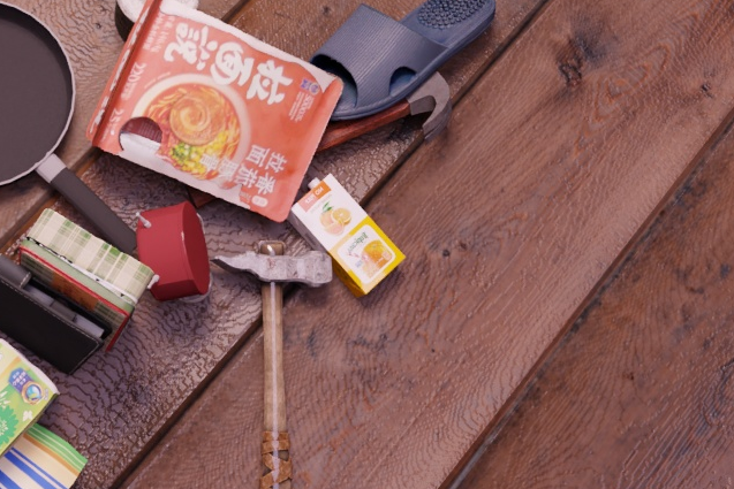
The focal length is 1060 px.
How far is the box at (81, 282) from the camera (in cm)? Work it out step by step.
Endpoints: (21, 237), (133, 311)
Physical size ≈ 12.4 cm
Size in pixels = √((133 - 21)² + (311 - 237)²) = 134 px
Distance from the camera = focal length × physical size / size in pixels = 1060 × 12.4 / 134 = 98.1 cm
